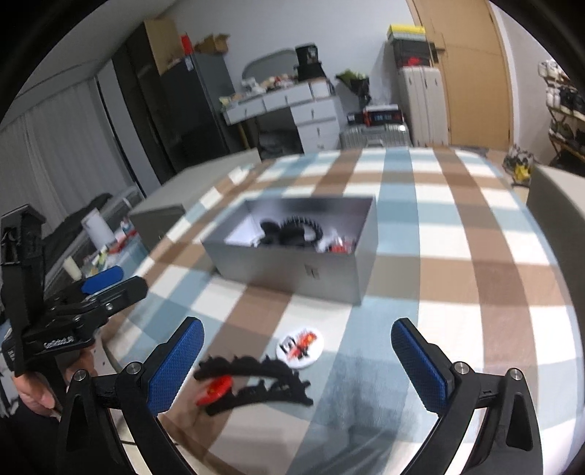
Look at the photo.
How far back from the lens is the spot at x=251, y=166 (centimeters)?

It's roughly 65.4 cm from the lens.

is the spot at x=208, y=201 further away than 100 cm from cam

No

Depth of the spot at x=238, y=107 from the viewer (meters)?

Close to 1.548 m.

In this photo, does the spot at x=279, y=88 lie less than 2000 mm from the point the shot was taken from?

Yes

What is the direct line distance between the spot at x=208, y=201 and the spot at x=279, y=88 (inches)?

roughly 58.9 in

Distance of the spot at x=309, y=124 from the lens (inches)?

That's 60.1 in.

